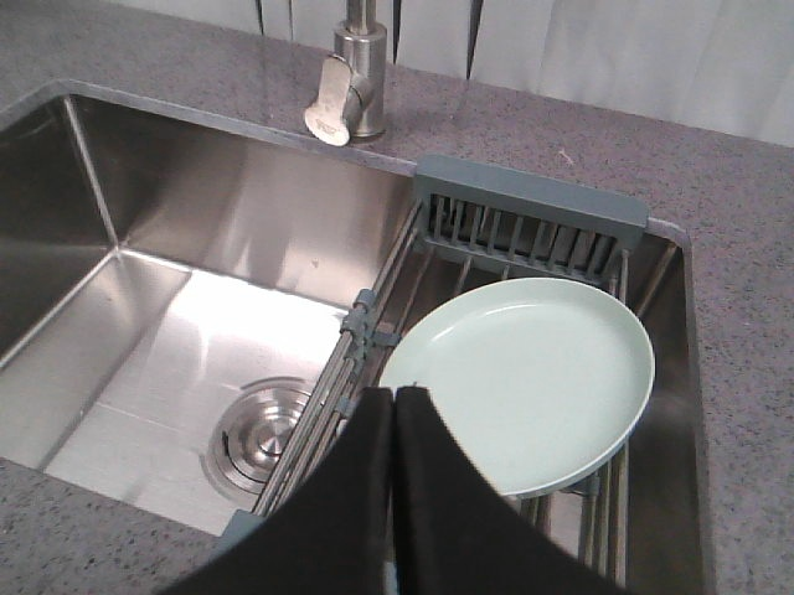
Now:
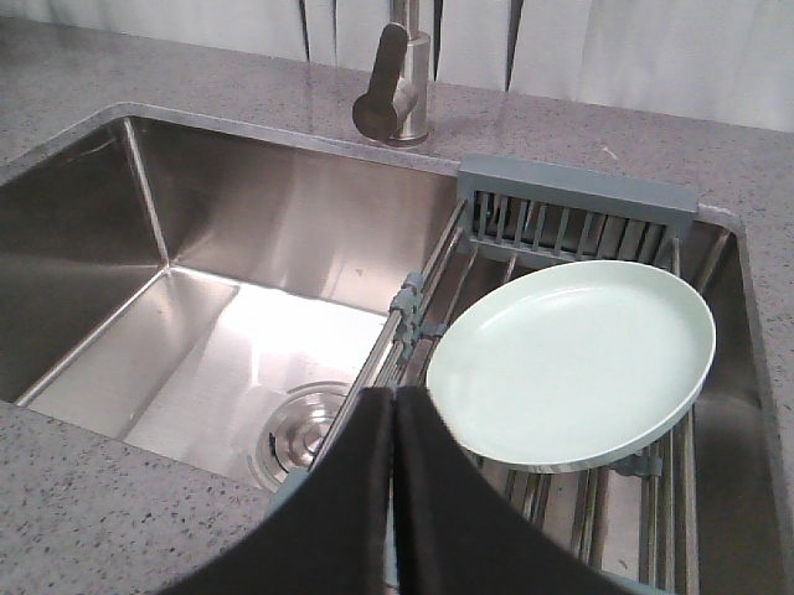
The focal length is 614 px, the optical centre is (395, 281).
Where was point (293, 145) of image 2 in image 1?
[245, 135]
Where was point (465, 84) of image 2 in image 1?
[426, 70]
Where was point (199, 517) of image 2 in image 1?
[142, 563]
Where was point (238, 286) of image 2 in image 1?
[190, 273]
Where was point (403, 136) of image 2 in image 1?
[360, 133]
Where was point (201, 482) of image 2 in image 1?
[145, 525]
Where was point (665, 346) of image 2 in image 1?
[607, 371]
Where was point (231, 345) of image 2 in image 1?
[183, 336]
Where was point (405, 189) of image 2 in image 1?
[361, 185]
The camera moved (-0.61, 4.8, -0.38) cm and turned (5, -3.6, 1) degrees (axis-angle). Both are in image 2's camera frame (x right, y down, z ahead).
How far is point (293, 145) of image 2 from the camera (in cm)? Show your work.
In image 1: (245, 135)
Lens distortion: small
With the camera's turn undone = (245, 135) rotated by (-5, 3.6, -1) degrees = (285, 194)
Parallax in y = 194 - 145 = 49 px
Pixels from centre = 194 - 281 = -87 px
Depth = (focal length * move down - pixels from centre * move ahead) / parallax = (614 * 4.8 - (-87) * (-0.38)) / 49 = (2947.2 - 33.06) / 49 = 2914.14 / 49 = 59.5 cm
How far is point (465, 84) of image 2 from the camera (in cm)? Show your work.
In image 1: (426, 70)
Lens distortion: small
With the camera's turn undone = (426, 70) rotated by (-5, 3.6, -1) degrees = (460, 127)
Parallax in y = 127 - 84 = 43 px
Pixels from centre = 127 - 281 = -154 px
Depth = (focal length * move down - pixels from centre * move ahead) / parallax = (614 * 4.8 - (-154) * (-0.38)) / 43 = (2947.2 - 58.52) / 43 = 2888.68 / 43 = 67.2 cm
